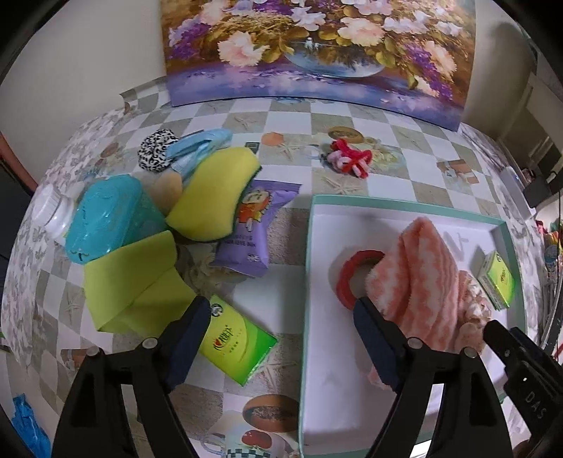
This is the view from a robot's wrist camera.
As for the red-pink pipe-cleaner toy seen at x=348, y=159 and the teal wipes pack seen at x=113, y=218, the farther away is the red-pink pipe-cleaner toy.
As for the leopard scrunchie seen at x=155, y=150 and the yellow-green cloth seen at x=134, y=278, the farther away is the leopard scrunchie.
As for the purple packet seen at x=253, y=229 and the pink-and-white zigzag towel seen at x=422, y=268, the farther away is the purple packet.
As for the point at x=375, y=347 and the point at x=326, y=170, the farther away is the point at x=326, y=170.
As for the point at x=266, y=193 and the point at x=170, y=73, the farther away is the point at x=170, y=73.
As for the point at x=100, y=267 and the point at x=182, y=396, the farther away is the point at x=182, y=396.
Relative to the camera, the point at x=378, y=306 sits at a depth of 5.5 inches.
